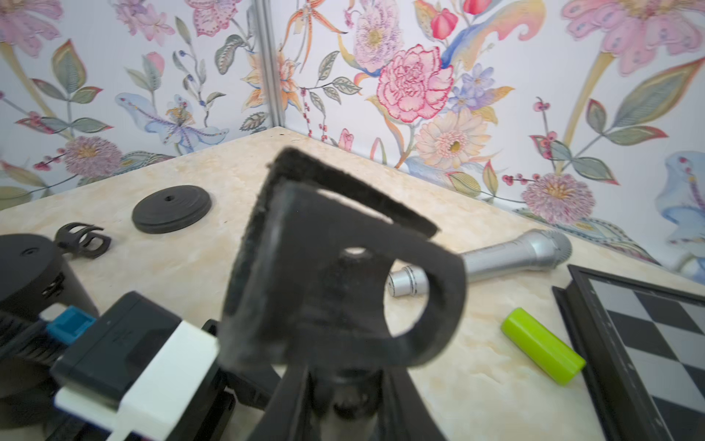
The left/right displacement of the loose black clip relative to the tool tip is thirty-six centimetres left.
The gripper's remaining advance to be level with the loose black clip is twenty-two centimetres.
